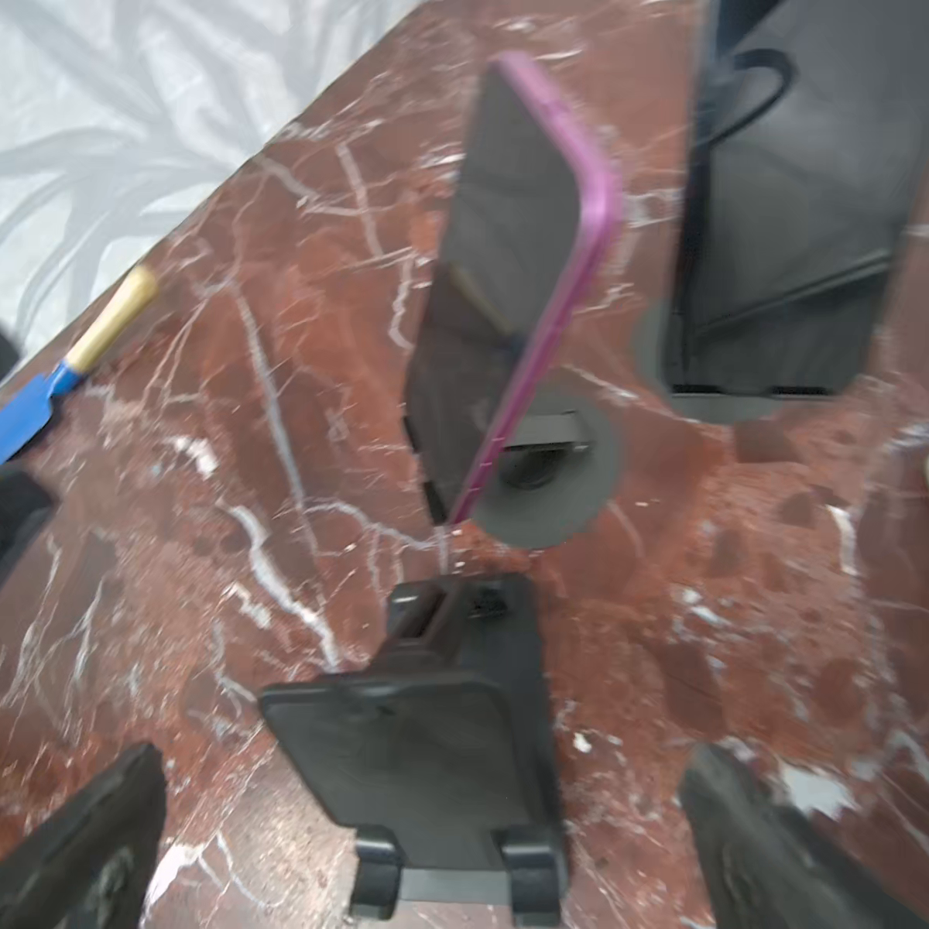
Q1. Report the horizontal and vertical correction that brings the gripper in line with the purple-cased phone located at (513, 265). Answer in m. Digits only. Use signs: + is right and up.
A1. +0.02, +0.07

Q2. Please say if the round grey stand located at (553, 488) is on the left or right of the tool.
A2. right

Q3. What forward distance along the approach axis separates the fingertips from the purple-cased phone located at (513, 265), in m? Digits only.
A3. 0.09

Q4. How far away from the fingertips is the empty black stand located at (442, 739), in m? Digits only.
A4. 0.04

Q5. How far past the fingertips, in the pointing direction, is the round grey stand located at (553, 488), in m? Digits only.
A5. 0.16

